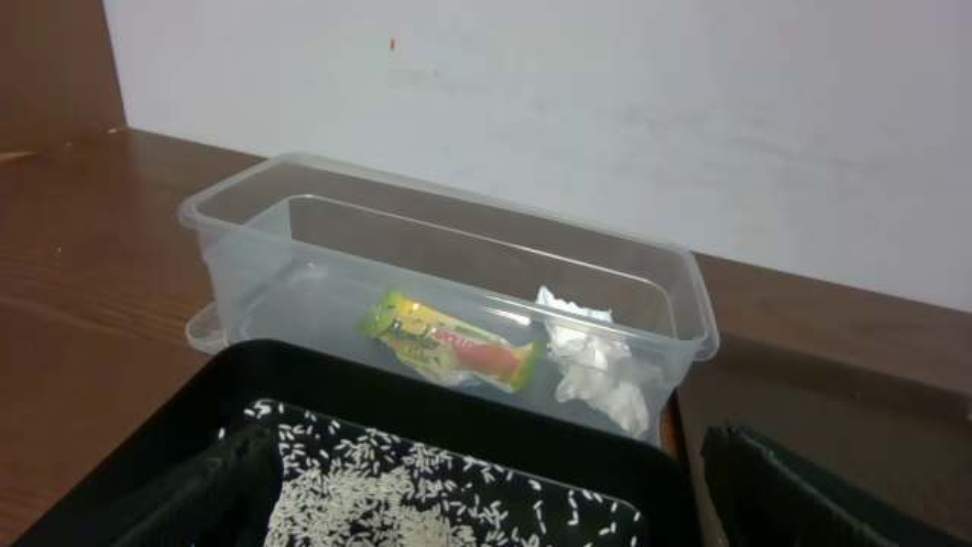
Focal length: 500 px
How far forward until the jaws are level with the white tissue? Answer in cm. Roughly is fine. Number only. 15
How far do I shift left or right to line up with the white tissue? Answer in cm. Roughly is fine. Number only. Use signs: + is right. +6
